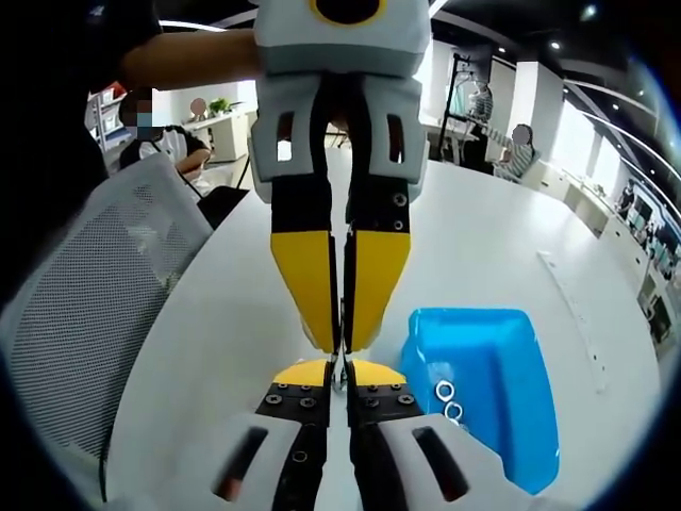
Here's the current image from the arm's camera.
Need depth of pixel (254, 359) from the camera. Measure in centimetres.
17.2 centimeters
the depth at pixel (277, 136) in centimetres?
7.9 centimeters
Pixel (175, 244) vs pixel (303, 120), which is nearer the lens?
pixel (303, 120)
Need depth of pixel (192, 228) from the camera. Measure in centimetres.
27.6 centimeters
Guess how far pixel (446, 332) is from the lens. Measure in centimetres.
16.7 centimeters
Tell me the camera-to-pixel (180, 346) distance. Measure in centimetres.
16.8 centimeters
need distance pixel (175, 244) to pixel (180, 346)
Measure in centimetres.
15.6 centimeters
